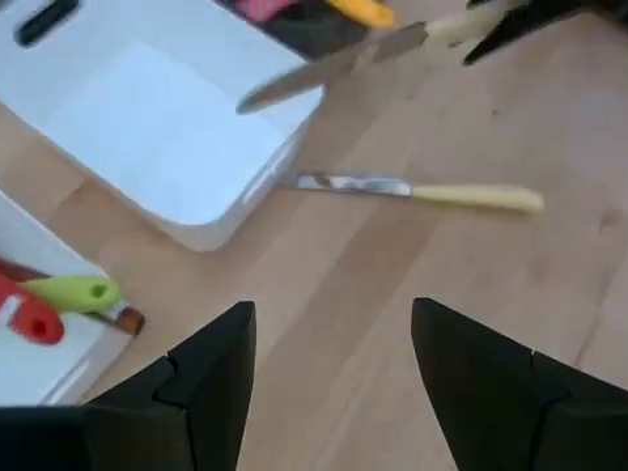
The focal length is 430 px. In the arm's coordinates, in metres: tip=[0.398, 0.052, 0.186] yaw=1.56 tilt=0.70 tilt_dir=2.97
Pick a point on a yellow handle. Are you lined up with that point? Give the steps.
Yellow handle: pixel (495, 196)
Spot straight below the gripper: (270, 360)
Error right in the image ≈ 0.176 m
Error up in the image ≈ 0.125 m
Image right, in the arm's axes = (cos(yaw), sin(yaw)) = (cos(1.56), sin(1.56)) = (0.011, 1.000)
Image up, in the arm's axes = (-sin(yaw), cos(yaw)) = (-1.000, 0.011)
Move = error right × image right + error up × image up = 0.176 × (0.011, 1.000) + 0.125 × (-1.000, 0.011) = (-0.123, 0.177) m
Goal = tip + move = (0.398, 0.052) + (-0.123, 0.177) = (0.275, 0.229) m
Distance to move = √((-0.123)² + 0.177²) = 0.216 m
Lined up (within 0.02 m)? 0.216 ≥ 0.02, so no
